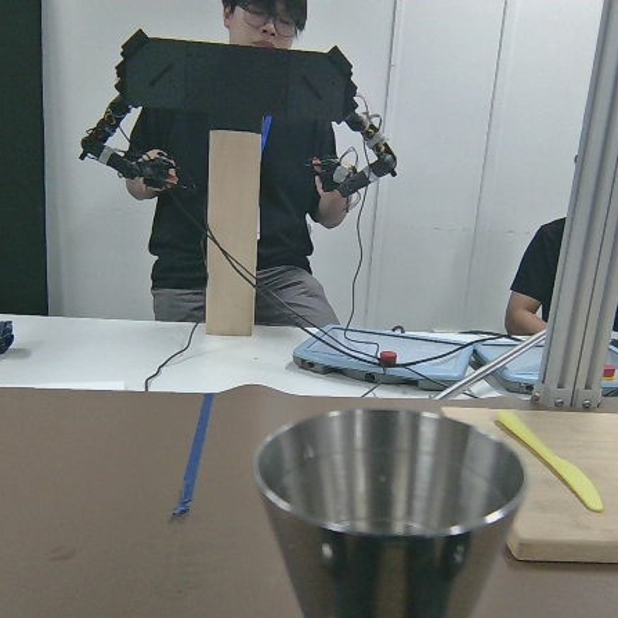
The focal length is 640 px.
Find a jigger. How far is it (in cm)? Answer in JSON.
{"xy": [390, 503], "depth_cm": 14.0}
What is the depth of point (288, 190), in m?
1.62
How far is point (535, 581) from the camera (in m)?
0.42
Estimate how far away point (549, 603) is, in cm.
39.5
